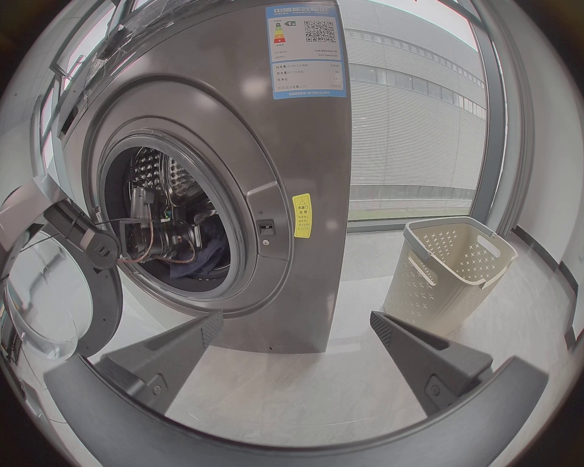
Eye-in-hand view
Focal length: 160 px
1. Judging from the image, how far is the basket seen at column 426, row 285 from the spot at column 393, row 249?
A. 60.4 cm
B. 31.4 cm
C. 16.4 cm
A.
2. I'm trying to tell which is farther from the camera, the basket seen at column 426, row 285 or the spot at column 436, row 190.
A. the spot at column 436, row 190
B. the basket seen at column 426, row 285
A.
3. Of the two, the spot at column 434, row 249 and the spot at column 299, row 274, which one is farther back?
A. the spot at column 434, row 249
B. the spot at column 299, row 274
A.
